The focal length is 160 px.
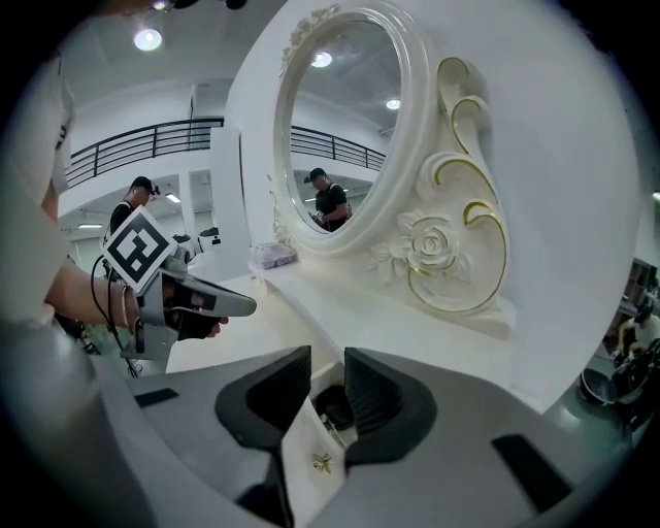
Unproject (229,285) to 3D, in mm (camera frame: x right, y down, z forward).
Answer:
(-427, 61, 592)

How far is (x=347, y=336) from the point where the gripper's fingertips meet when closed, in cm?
7.7

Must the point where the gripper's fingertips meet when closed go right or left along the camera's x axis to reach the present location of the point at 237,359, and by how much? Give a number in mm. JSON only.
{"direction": "left", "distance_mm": 165}

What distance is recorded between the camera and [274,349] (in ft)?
0.889

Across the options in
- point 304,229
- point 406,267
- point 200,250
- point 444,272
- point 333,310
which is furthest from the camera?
point 200,250

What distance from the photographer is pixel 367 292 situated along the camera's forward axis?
0.907 ft

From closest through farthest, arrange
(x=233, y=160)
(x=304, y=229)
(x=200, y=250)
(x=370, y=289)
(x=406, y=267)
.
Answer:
(x=406, y=267), (x=370, y=289), (x=304, y=229), (x=233, y=160), (x=200, y=250)

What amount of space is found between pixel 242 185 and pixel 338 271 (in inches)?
51.13

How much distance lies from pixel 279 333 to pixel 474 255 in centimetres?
35.3

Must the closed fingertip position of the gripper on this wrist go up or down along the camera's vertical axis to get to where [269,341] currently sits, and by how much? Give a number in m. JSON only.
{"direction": "down", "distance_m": 0.091}

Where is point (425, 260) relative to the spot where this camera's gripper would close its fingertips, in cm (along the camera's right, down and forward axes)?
(11.5, -6.5, 5.5)

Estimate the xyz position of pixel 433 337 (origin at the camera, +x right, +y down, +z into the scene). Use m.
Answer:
(0.121, 0.079, 0.156)

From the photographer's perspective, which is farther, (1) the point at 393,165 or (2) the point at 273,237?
(2) the point at 273,237

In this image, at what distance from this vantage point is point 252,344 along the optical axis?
0.279 m

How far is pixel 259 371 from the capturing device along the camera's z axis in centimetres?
6.6

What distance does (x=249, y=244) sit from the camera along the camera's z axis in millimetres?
1289

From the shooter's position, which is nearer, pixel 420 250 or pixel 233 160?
pixel 420 250

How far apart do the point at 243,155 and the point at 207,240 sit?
5.725ft

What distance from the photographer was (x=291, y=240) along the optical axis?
0.502 m

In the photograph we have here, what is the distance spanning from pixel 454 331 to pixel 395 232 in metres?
0.152

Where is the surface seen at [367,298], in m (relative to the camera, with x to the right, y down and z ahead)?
(0.063, 0.047, 0.258)

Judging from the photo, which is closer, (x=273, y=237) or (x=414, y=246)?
(x=414, y=246)

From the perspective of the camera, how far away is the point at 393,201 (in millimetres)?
185

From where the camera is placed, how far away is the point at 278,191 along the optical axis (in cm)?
46.5

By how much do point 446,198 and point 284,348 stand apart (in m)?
0.341

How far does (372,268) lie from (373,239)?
0.164ft

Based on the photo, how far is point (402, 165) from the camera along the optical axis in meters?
0.158
